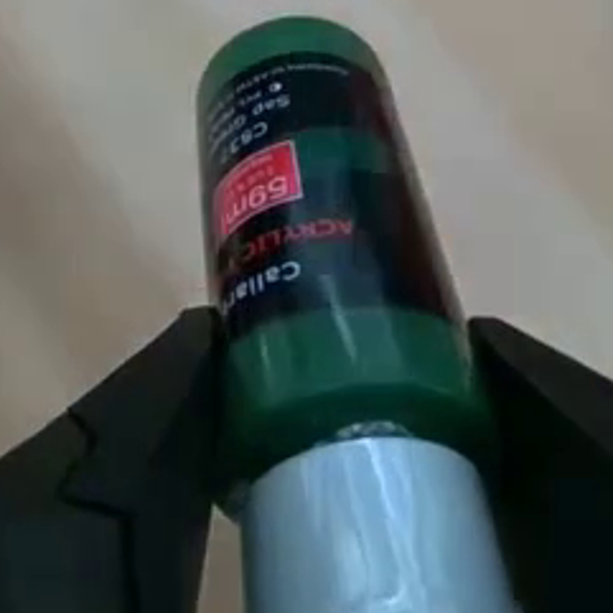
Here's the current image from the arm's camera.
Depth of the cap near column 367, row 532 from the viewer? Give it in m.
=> The depth is 0.072 m.
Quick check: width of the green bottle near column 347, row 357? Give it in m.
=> About 0.027 m, judging by the image.
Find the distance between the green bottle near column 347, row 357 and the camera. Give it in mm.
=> Maybe 82 mm.
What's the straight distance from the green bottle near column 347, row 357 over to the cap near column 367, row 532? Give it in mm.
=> Estimated: 17 mm.
